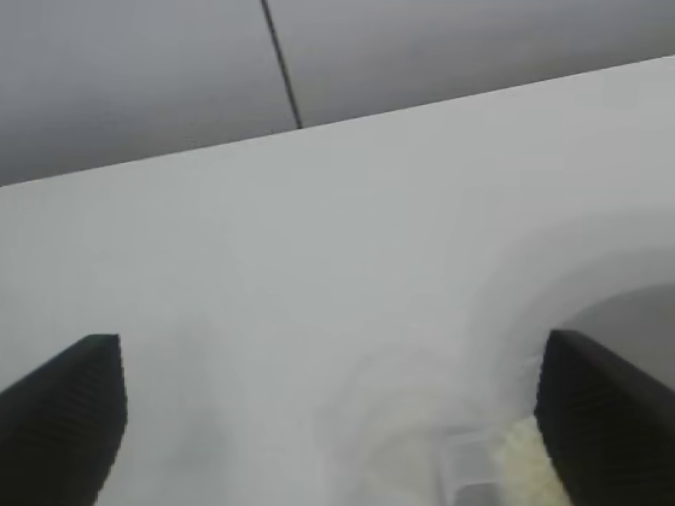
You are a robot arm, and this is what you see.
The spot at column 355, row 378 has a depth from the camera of 335 millimeters.
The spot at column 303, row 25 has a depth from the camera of 471 millimeters.
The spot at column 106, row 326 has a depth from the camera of 386 millimeters.
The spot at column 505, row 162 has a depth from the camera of 422 millimeters.
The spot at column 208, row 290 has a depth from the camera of 391 millimeters.
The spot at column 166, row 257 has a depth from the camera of 415 millimeters.
